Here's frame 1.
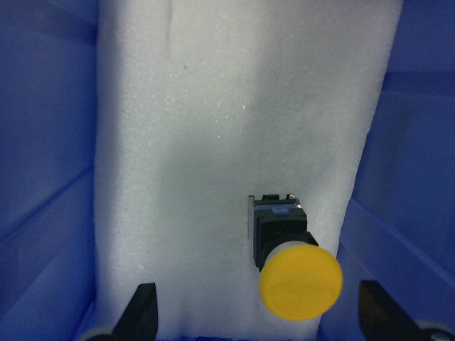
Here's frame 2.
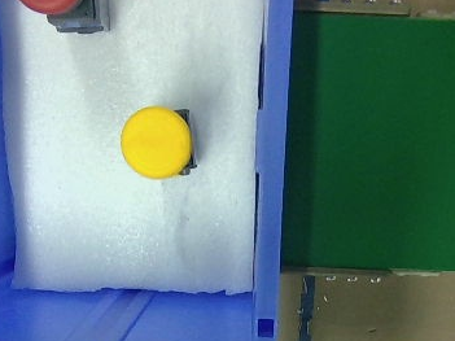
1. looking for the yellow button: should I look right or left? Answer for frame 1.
right
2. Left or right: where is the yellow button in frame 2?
left
